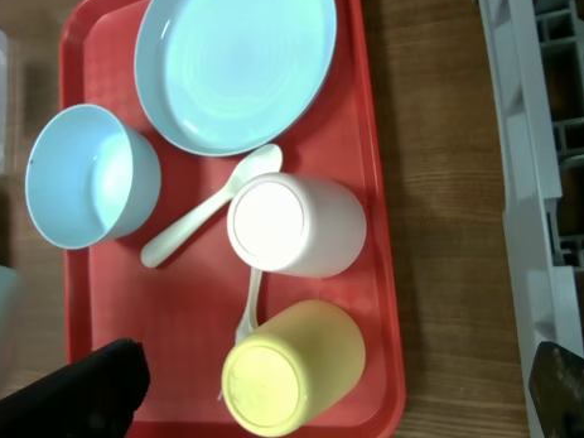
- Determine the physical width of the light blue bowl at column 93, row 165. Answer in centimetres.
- 11.8 cm
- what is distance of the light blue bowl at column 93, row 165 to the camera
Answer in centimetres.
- 37.8 cm
